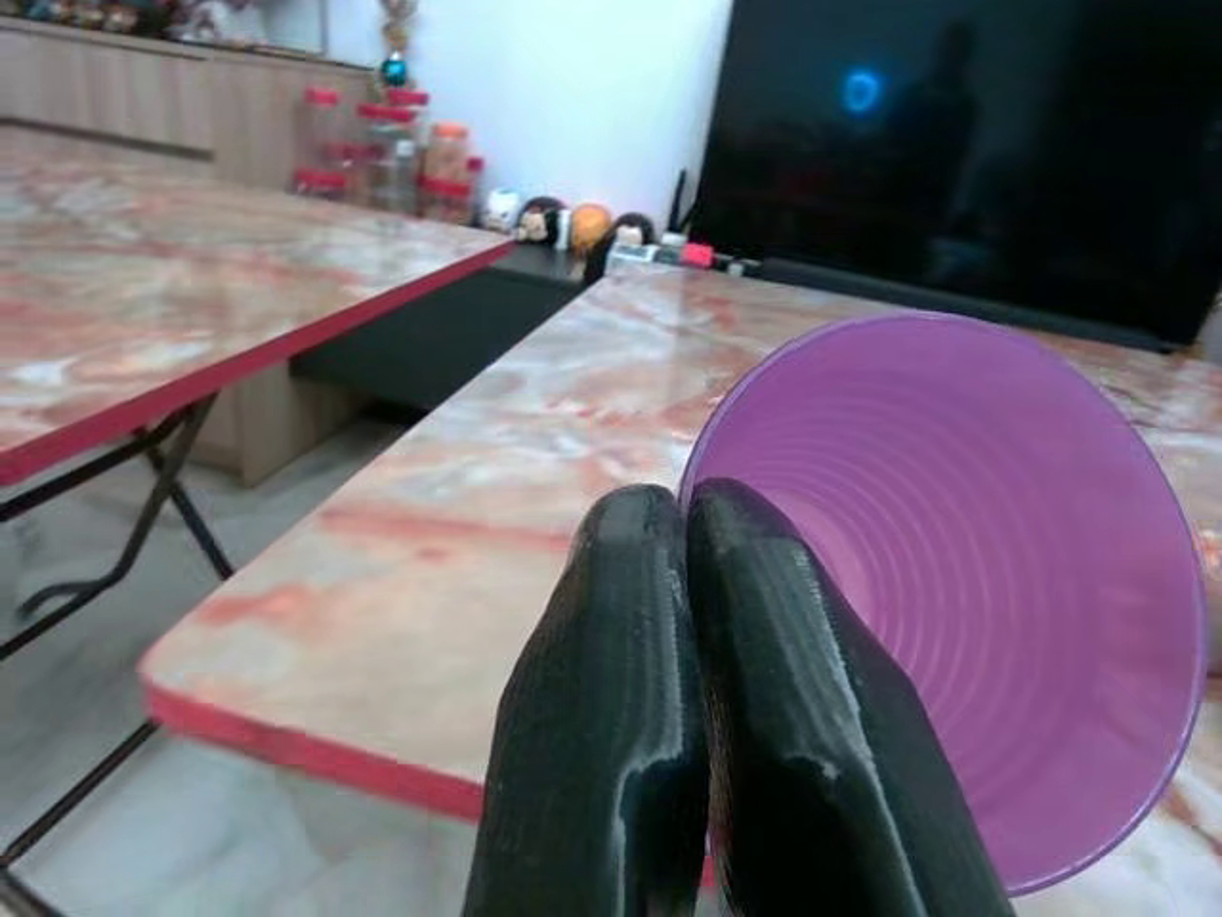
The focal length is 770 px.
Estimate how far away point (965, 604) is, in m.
0.139
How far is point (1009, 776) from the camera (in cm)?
11.2
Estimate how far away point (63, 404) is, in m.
0.414
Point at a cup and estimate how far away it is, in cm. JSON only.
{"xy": [972, 572], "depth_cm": 13.9}
